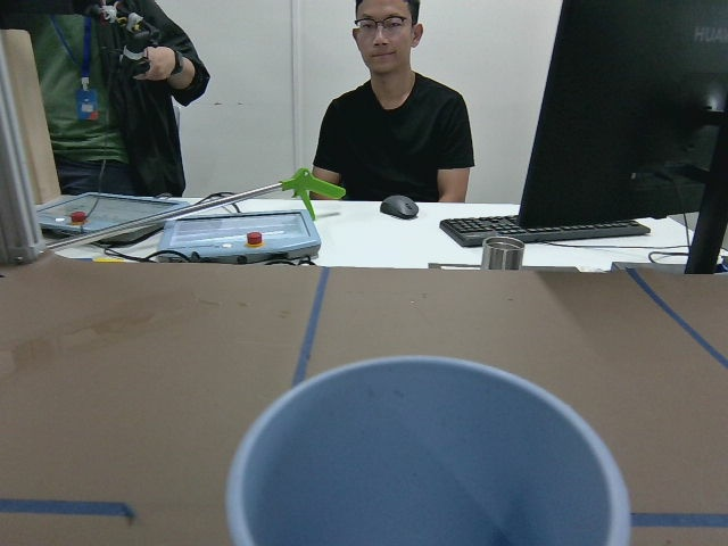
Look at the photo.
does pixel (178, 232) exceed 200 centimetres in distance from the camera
No

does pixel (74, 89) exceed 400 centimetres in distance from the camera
No

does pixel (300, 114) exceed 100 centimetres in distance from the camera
Yes

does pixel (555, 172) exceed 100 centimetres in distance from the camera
No

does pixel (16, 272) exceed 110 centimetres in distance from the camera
No

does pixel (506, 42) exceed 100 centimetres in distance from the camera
Yes

